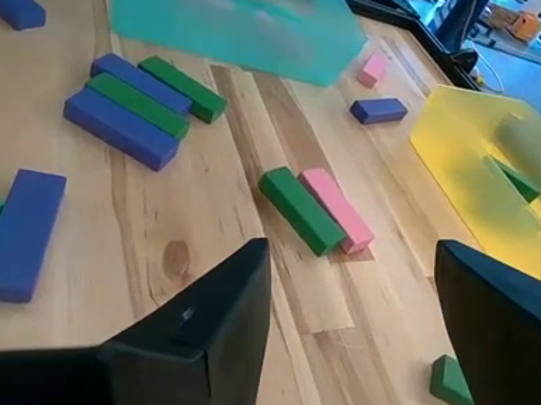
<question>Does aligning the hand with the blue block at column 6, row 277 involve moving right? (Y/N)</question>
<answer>N</answer>
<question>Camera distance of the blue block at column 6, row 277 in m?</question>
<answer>0.212 m</answer>
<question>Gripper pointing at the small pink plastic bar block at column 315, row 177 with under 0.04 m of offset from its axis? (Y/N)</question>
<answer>N</answer>
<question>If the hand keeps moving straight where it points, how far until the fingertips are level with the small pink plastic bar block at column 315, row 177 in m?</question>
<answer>0.251 m</answer>
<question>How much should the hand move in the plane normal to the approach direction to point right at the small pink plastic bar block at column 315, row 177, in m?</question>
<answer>left: 0.016 m / down: 0.074 m</answer>
